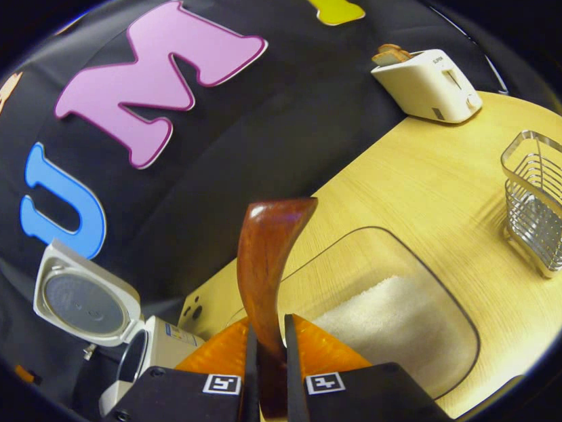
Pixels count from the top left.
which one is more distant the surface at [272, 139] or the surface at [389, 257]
the surface at [272, 139]
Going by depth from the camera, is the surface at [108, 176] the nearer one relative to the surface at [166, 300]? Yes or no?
yes
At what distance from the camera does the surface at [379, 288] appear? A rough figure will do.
0.24 m
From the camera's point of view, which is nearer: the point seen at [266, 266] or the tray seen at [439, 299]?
the point seen at [266, 266]
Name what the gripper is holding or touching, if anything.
A reddish-brown wooden utensil
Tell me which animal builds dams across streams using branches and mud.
Beavers build dams from branches and mud.
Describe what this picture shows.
A gripper is above a pale wooden table with a clear container of white material, a toaster, a wire basket and a white appliance with its lid up, in front of a black backdrop with colourful letters.
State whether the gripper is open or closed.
The gripper is closed around something.
